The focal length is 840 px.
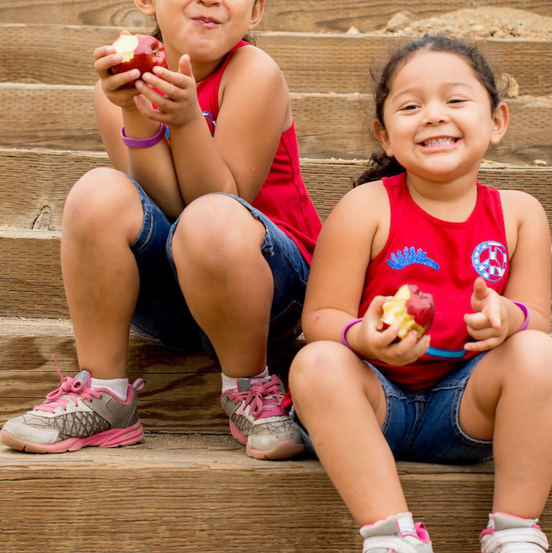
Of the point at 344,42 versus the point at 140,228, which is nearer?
the point at 140,228

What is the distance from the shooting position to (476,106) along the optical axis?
163 centimetres

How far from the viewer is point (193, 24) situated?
1759mm

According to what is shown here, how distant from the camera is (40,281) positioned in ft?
6.85

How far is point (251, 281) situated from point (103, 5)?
2125mm

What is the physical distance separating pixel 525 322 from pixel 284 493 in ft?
1.73

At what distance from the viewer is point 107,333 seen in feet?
5.43

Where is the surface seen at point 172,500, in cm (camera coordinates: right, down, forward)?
(-18, 40, 151)

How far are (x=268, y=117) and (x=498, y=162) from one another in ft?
3.50

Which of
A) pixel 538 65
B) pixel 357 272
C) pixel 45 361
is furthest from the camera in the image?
pixel 538 65

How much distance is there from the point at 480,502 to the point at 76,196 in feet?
3.06

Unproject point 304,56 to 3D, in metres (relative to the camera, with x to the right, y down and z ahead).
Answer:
(0.10, -0.76, 2.90)

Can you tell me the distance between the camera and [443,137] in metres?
1.62

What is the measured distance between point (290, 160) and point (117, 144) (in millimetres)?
388

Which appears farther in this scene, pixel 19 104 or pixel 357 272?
pixel 19 104

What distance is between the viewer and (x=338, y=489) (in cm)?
139

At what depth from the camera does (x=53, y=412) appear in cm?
161

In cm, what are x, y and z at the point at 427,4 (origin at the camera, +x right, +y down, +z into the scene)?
(60, -107, 331)

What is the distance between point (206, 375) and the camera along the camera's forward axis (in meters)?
1.84

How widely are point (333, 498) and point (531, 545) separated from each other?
0.34 m

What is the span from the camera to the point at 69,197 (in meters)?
1.60

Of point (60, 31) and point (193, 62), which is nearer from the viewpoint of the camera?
point (193, 62)

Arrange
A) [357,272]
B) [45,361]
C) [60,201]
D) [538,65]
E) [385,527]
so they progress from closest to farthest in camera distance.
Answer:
1. [385,527]
2. [357,272]
3. [45,361]
4. [60,201]
5. [538,65]
